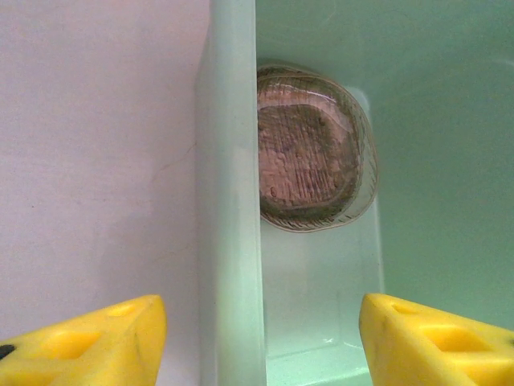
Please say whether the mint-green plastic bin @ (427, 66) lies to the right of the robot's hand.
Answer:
Yes.
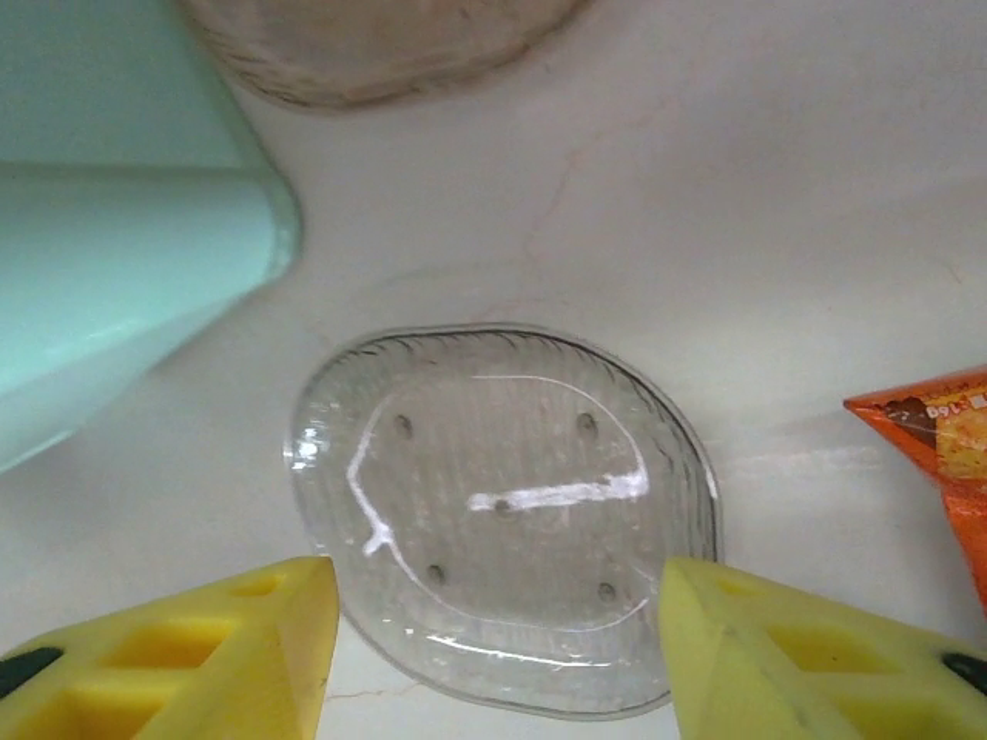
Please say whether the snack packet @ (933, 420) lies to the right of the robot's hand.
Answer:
Yes.
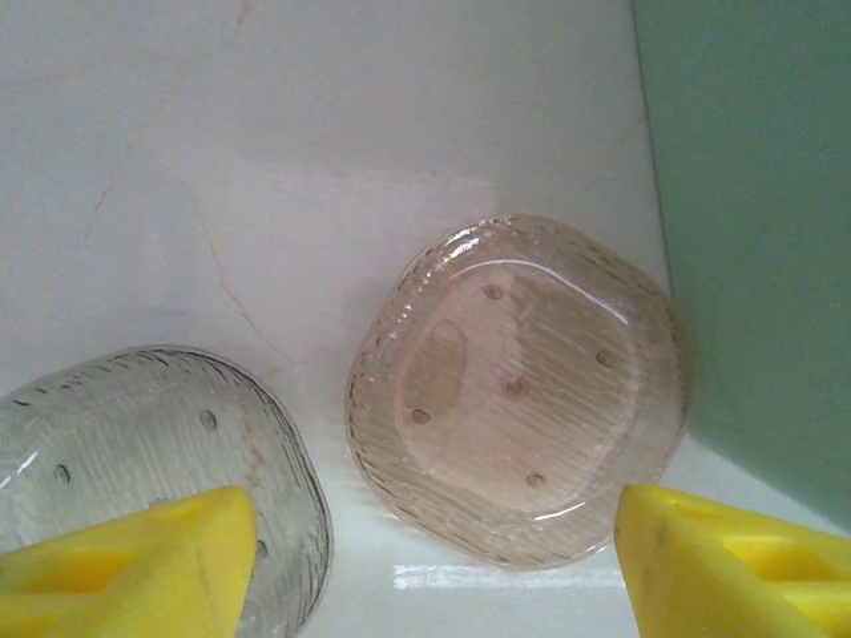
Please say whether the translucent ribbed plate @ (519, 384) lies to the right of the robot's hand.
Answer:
Yes.
